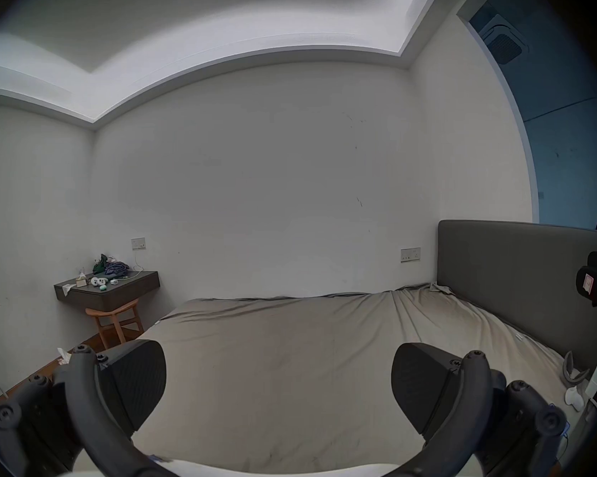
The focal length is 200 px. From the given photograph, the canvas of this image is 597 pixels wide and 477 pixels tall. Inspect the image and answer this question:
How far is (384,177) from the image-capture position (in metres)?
1.34

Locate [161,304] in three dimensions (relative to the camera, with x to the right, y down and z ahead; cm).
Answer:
(-119.6, 57.9, 144.1)

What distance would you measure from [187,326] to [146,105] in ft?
6.48

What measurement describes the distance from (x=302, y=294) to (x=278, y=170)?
89.5cm

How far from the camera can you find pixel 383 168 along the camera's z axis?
1.33m

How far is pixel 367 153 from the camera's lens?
1.32m

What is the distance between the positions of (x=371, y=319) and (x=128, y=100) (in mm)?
2617

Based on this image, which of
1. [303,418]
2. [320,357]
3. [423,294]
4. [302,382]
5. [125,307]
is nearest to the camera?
[303,418]

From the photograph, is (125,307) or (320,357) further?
(125,307)

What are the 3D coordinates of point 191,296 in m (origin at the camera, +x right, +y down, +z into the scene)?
(-0.852, 0.462, 1.428)

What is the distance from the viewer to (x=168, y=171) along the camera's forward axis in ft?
4.39

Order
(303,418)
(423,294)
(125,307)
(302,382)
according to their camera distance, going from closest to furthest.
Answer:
(303,418) < (302,382) < (125,307) < (423,294)

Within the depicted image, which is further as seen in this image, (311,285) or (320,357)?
(311,285)

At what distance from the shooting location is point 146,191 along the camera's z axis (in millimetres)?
1352

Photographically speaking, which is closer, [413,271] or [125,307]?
[125,307]

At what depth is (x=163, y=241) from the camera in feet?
4.56

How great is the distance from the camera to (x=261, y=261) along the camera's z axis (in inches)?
55.01

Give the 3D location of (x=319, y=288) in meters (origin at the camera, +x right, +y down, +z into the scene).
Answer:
(0.155, 0.354, 1.413)

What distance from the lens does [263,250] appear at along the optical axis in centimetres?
139.0

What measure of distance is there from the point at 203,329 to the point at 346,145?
149.2 centimetres

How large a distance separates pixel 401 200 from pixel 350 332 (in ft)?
3.26

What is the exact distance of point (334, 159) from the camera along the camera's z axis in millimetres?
1332

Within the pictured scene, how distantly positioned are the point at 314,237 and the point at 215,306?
84.2cm
